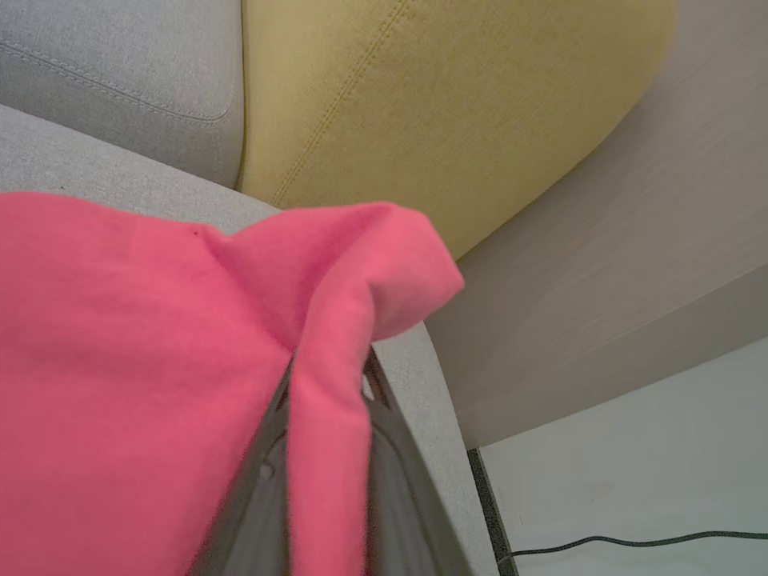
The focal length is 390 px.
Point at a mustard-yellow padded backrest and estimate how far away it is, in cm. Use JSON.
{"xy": [432, 105], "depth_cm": 35.0}
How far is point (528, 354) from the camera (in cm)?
46.9
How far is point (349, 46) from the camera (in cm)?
33.0
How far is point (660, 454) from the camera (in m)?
0.49
